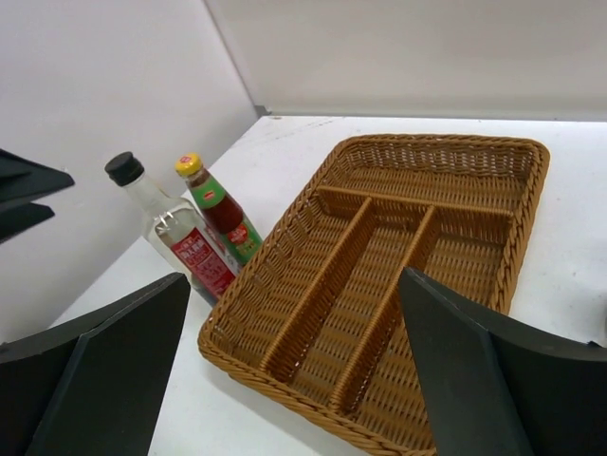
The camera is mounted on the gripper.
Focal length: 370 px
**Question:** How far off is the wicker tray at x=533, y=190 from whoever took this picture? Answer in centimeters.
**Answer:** Maybe 39.0 centimeters.

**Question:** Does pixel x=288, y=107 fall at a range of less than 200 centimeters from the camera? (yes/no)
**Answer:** yes

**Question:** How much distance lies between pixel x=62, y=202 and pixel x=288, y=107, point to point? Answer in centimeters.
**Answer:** I'd say 53.3 centimeters.

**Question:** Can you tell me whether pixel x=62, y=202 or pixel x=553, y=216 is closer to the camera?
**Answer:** Pixel x=553, y=216 is closer.

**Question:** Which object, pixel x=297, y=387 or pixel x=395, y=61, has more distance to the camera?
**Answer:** Probably pixel x=395, y=61.

